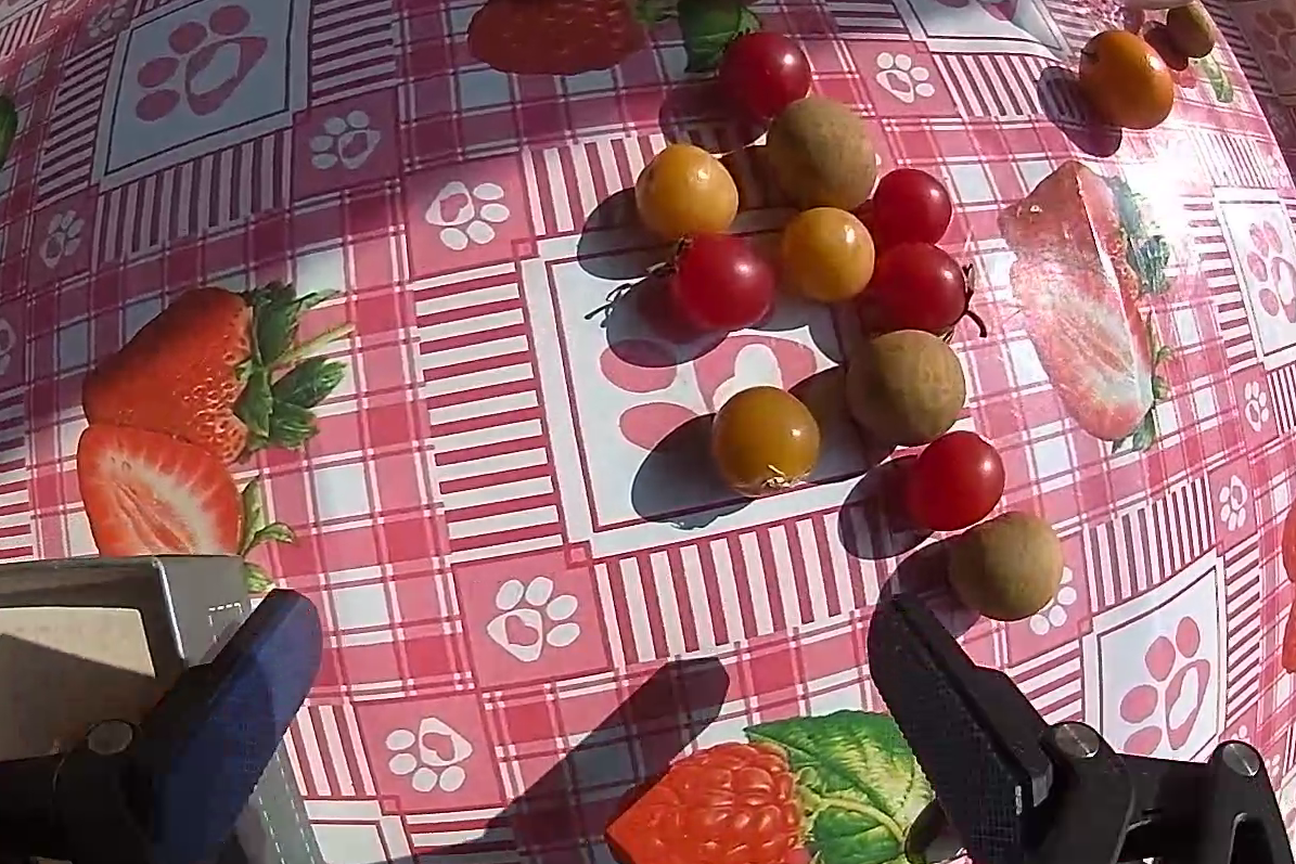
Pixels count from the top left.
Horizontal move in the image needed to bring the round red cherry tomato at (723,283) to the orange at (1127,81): right.
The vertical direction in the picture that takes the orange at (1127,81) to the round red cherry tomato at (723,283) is down.
